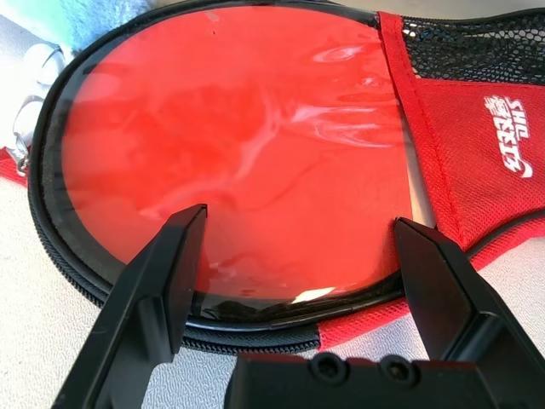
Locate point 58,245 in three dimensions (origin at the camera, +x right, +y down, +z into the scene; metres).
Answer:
(-0.070, 0.013, 0.110)

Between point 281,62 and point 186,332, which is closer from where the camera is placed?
point 186,332

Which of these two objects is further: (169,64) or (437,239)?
(169,64)

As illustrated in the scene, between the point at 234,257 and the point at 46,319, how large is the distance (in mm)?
71

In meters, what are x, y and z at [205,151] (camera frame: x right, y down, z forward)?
(-0.026, -0.022, 0.133)

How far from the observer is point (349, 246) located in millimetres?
117

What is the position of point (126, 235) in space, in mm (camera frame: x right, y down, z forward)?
(-51, 10, 117)

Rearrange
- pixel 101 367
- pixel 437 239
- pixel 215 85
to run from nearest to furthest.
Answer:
pixel 101 367, pixel 437 239, pixel 215 85

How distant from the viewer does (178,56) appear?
0.154m

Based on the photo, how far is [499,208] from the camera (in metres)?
0.127

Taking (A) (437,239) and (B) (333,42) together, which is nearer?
(A) (437,239)

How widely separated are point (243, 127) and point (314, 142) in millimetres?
30

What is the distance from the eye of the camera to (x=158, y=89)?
14.5 centimetres

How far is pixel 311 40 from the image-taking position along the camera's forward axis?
161 millimetres

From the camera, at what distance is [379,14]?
6.81 inches

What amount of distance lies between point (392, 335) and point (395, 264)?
0.031 m

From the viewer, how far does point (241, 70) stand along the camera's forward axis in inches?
5.98

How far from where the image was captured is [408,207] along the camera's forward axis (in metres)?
0.129

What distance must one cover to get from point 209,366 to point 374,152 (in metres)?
0.103

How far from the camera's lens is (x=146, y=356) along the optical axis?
0.261 feet

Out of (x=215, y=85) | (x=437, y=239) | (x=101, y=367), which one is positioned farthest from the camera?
(x=215, y=85)

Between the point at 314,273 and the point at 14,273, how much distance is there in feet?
0.365

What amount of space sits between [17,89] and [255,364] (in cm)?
17.8
